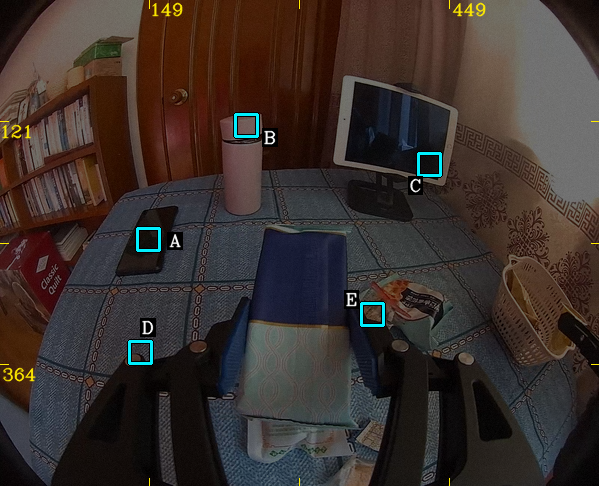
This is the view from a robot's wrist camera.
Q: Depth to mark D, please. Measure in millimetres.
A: 177 millimetres
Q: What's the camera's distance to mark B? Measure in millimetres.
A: 292 millimetres
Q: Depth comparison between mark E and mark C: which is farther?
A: Mark C
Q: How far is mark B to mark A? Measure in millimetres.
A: 227 millimetres
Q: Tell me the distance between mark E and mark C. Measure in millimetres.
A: 329 millimetres
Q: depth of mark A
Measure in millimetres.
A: 303 millimetres
